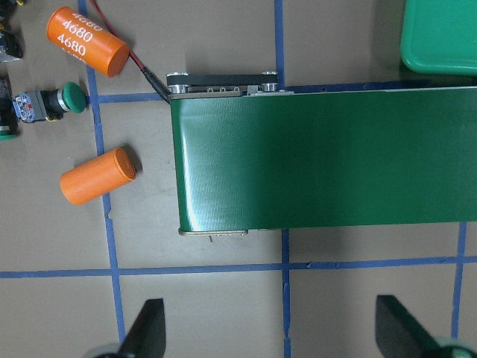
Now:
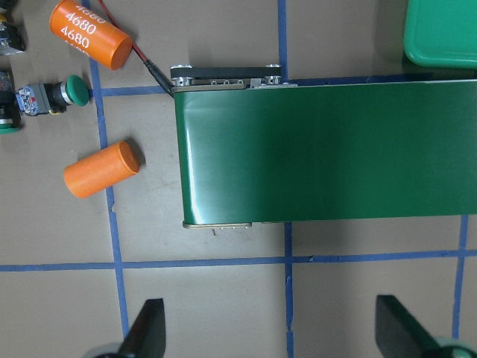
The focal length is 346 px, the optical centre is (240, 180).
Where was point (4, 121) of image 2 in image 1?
[2, 128]
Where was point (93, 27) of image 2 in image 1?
[90, 34]
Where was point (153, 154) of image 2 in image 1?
[149, 161]
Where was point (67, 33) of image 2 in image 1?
[64, 41]
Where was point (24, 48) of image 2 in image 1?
[22, 56]
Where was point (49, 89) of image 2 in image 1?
[46, 96]
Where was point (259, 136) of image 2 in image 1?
[256, 143]
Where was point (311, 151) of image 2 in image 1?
[307, 158]
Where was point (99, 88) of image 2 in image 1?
[96, 95]
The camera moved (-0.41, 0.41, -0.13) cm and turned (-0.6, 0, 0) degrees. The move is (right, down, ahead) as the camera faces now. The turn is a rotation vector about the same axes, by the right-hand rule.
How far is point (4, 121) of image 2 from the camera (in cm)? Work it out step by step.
Same point in image 1: (2, 128)
Lens distortion: small
Without the rotation = (2, 128) rotated by (0.6, 0, 0) degrees = (2, 124)
Disparity in y = 124 - 121 = 3 px, too small to triangulate
Estimated depth ~ 43.2 cm
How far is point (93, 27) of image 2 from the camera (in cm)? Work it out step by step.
Same point in image 1: (90, 34)
Lens distortion: small
Without the rotation = (90, 34) rotated by (0.6, 0, 0) degrees = (89, 30)
Disparity in x = 89 - 93 = -4 px, too small to triangulate
Estimated depth ~ 39.1 cm
